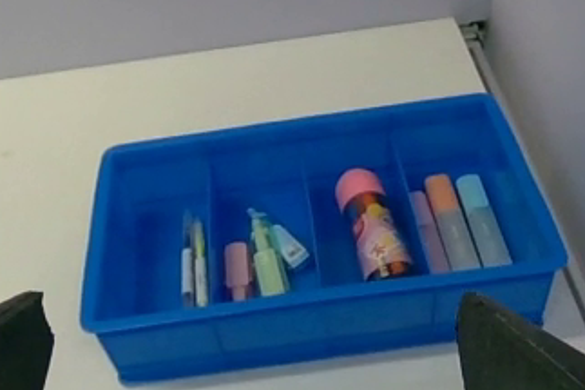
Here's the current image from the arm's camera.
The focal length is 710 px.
**Question:** What does the blue tray measure across, in mm?
**Answer:** 204 millimeters.

**Question:** What's the physical length of the blue tray, in mm?
**Answer:** 348 millimeters.

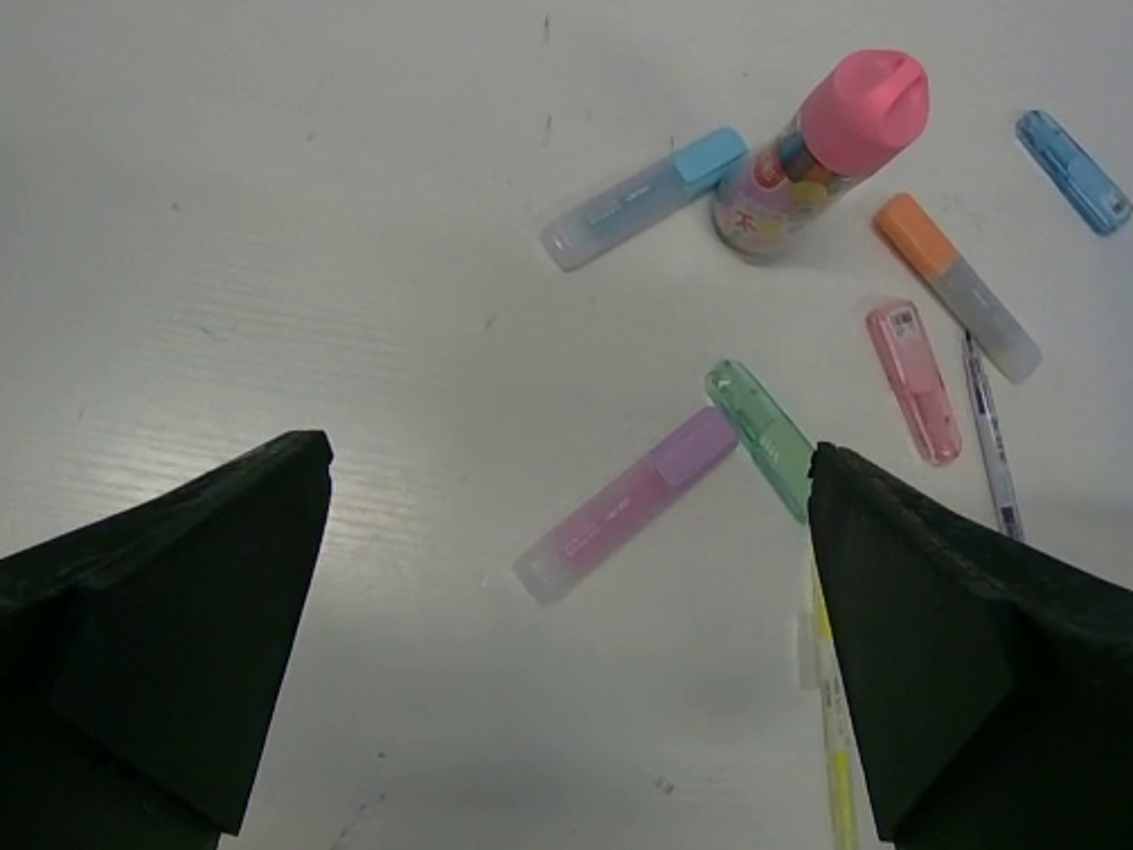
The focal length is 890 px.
**Question:** What does the pink-capped bottle seen at [866, 113] measure across, in mm?
**Answer:** 35 millimeters.

